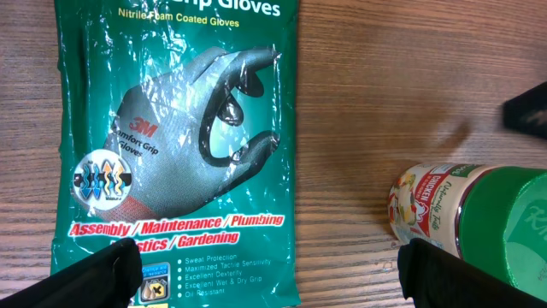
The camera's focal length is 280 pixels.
### What is the up/down distance the TCP must travel in the tool frame to align with the green glove pack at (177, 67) in mm? Use a full sentence.
In the wrist view, the vertical jog that puts the tool tip in line with the green glove pack is 48 mm up.

### Sideways adjustment for the lid in mm? Use a full sentence.
In the left-right direction, the lid is displaced from the claw by 105 mm to the right.

### Lateral offset direction of the jar relative to the TCP: left or right? Use a full sentence.
Horizontally, the jar is offset from the gripper to the right.

### Where's the green glove pack relative to the claw, left or right? Use a full sentence.
To grasp the green glove pack, the jaws have to slide left.

